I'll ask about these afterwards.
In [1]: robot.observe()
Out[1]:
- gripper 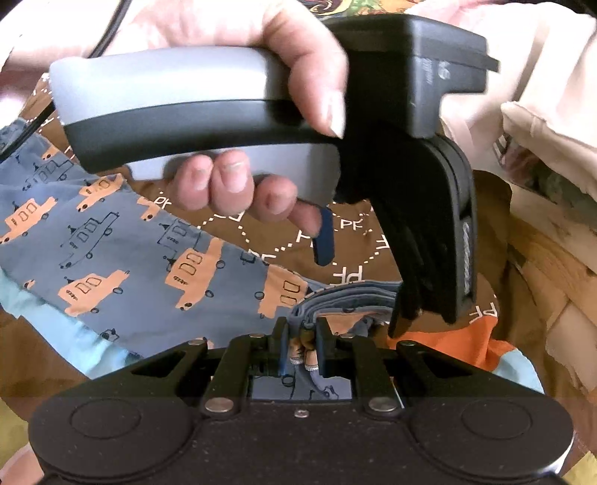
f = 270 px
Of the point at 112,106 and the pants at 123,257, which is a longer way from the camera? I think the pants at 123,257.
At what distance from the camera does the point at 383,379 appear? Looks like 6.6 cm.
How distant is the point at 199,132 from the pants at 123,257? Somewhere around 22.5 cm.
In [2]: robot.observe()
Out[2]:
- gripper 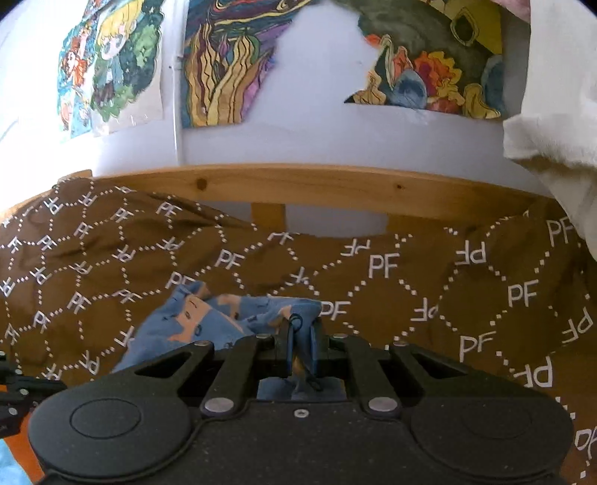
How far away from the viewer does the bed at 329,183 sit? 34.9 cm, roughly.
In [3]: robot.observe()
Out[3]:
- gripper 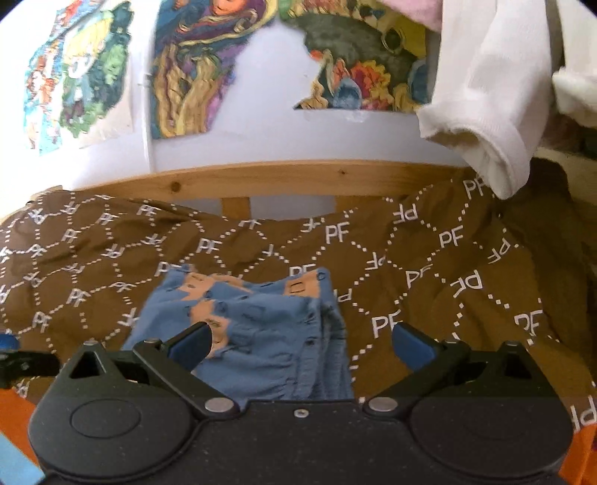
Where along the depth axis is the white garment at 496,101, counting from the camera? Roughly 14.2 cm from the viewpoint.
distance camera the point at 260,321 Maybe 22.8 cm.
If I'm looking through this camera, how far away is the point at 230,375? Maybe 20.4 cm.
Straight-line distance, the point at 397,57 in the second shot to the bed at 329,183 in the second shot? Roughly 22.0 cm in a straight line.
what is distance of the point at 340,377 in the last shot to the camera Maybe 20.4 cm.
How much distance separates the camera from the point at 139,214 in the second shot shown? Around 36.2 cm.
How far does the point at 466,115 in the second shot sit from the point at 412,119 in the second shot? They're about 8.4 cm apart.
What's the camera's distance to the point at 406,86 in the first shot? Estimated at 8.2 cm.
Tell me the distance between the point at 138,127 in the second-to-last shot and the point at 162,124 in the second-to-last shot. Straight line: 7.5 cm.
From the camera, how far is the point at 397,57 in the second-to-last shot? Looks like 30.5 cm.
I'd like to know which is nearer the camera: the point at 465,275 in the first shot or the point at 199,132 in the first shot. The point at 199,132 in the first shot.
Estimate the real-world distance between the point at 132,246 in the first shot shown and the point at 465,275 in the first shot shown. The distance is about 29.3 cm.
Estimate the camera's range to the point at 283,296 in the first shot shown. Close to 26.6 cm.
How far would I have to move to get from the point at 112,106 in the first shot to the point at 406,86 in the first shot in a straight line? ~9.9 cm
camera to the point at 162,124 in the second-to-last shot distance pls Estimated at 44.6 cm.
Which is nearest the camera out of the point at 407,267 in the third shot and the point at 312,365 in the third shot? The point at 312,365 in the third shot, by the look of it.
